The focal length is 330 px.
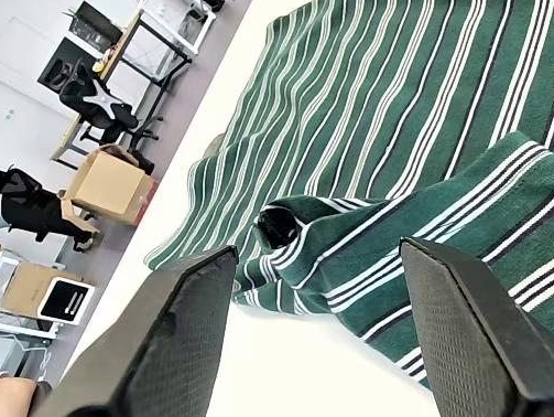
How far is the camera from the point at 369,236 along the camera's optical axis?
15.6 cm

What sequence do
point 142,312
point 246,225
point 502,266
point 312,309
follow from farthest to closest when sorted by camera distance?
point 246,225 → point 312,309 → point 502,266 → point 142,312

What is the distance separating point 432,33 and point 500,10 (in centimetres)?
4.7

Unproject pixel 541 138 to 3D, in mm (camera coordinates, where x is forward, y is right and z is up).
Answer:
(144, 117, 31)

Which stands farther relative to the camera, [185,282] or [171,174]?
[171,174]

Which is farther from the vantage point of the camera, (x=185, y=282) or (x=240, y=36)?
(x=240, y=36)

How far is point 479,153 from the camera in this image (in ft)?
0.542

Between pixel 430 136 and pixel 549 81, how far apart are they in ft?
0.192

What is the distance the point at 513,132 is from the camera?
0.145 m

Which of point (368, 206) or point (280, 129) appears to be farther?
point (280, 129)

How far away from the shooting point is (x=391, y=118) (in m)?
0.228

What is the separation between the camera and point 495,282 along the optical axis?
64 mm

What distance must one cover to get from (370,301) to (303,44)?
0.346m

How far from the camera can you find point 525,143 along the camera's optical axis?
0.137 m

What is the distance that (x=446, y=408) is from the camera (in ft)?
0.222

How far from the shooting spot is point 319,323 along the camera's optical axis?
187 millimetres

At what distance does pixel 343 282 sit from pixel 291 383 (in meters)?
0.071

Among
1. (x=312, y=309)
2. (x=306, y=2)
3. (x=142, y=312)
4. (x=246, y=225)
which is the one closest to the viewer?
(x=142, y=312)

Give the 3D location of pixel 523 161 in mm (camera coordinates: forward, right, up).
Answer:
(133, 101, 19)

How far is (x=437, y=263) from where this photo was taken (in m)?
0.073

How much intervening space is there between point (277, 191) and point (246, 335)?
125 millimetres

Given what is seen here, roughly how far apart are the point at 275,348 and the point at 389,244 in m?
0.103

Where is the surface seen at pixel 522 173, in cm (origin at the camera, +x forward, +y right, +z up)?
(13.1, 9.9, 1.4)
